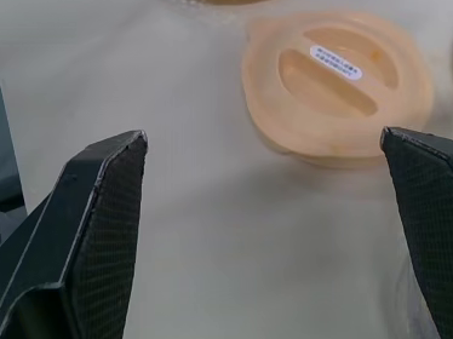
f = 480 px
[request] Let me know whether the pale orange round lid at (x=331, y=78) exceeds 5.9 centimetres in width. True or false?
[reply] True
